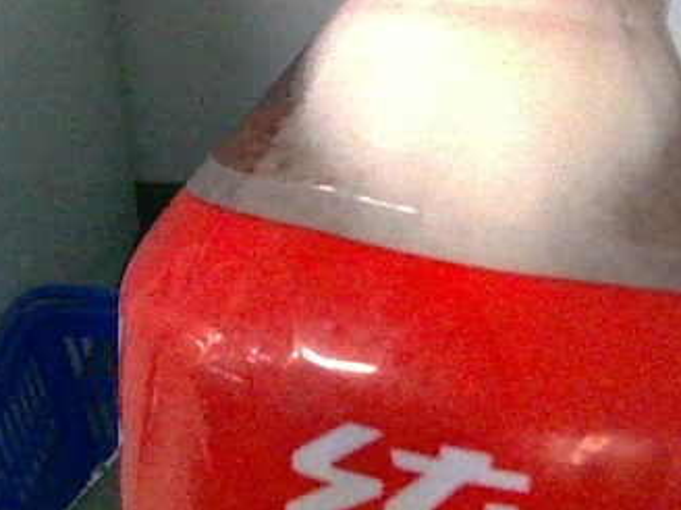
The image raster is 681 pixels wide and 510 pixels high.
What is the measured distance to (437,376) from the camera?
0.203 ft

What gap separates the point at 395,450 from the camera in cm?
6.2

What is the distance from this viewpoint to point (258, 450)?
0.063m

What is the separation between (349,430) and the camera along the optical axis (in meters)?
0.062

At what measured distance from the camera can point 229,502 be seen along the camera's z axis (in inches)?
2.54
